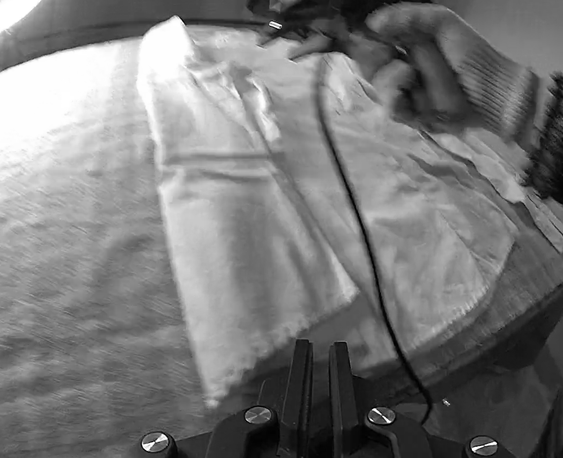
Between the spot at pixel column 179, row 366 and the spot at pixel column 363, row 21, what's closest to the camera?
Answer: The spot at pixel column 179, row 366
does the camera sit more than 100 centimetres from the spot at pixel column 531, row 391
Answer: No
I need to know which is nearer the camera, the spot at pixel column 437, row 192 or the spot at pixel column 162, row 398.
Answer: The spot at pixel column 162, row 398
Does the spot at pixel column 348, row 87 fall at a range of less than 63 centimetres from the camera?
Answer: Yes
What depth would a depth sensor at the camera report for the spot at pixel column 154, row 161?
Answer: 26.5 centimetres
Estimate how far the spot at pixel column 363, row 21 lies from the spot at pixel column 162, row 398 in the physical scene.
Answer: 31.4 centimetres
